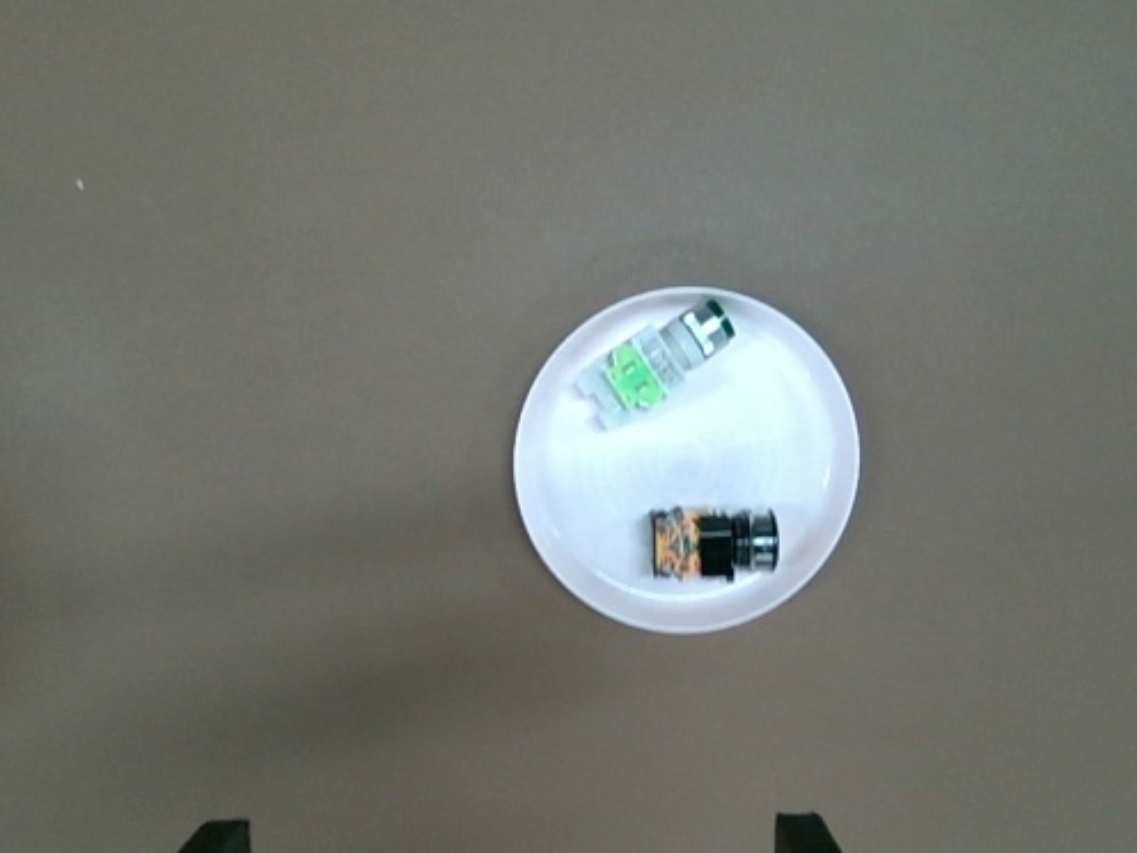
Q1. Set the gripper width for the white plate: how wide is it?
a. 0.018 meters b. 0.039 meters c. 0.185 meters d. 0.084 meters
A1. c.

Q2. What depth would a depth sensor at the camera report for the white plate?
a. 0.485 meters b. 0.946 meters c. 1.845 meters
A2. a.

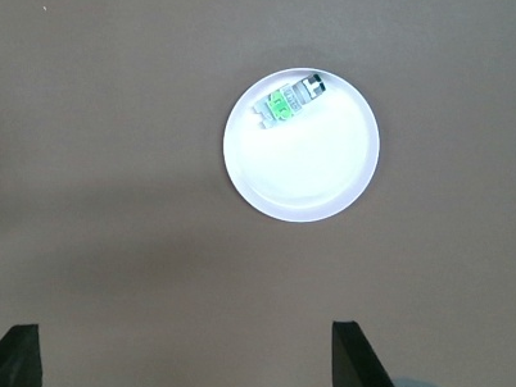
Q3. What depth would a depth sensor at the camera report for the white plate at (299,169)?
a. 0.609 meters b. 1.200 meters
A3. a.

